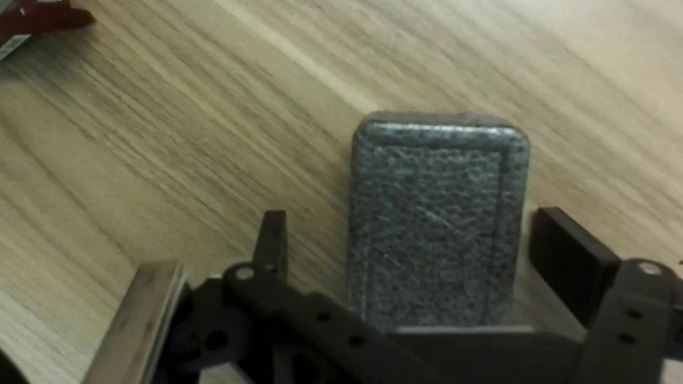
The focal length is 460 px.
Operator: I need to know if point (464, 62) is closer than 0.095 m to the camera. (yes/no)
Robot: no
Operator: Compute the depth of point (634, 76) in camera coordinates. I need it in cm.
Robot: Maybe 15.4 cm.
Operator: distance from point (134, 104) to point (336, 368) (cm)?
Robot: My estimate is 14.8 cm.
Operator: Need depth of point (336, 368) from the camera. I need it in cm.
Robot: Close to 8.0 cm.
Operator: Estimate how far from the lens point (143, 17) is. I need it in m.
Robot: Looks like 0.175 m.
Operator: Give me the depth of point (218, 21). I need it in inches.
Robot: Somewhere near 6.7 in.
